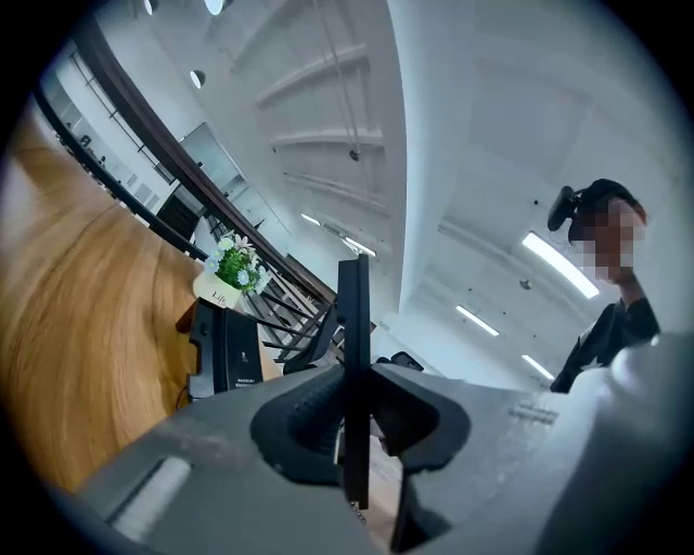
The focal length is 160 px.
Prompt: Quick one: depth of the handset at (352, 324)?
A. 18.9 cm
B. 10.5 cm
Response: B

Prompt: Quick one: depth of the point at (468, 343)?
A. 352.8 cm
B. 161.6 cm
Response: A

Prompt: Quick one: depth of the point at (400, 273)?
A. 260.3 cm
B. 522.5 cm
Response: A

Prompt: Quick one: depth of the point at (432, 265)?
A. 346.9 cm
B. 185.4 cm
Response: A

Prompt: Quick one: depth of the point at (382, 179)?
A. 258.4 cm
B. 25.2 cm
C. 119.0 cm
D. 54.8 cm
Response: A

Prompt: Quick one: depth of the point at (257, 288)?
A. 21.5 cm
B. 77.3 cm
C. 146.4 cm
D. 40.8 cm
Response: D

